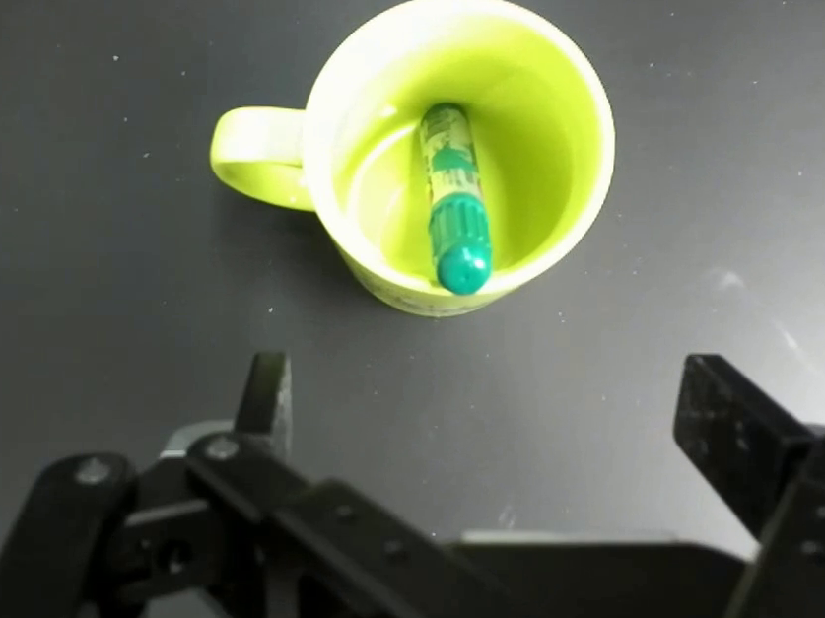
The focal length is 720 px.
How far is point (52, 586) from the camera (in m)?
0.085
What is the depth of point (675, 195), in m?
0.291
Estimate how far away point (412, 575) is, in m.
0.081
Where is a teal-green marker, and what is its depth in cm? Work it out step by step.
Location: (455, 183)
Edges: (431, 202), (482, 195)
Apparent span = sqrt((482 - 431)**2 + (202 - 195)**2) = 51 px
Physical span ~ 1.5 cm
Distance from the camera = focal length * physical span / apparent span = 720 * 1.5 / 51 = 21.2 cm
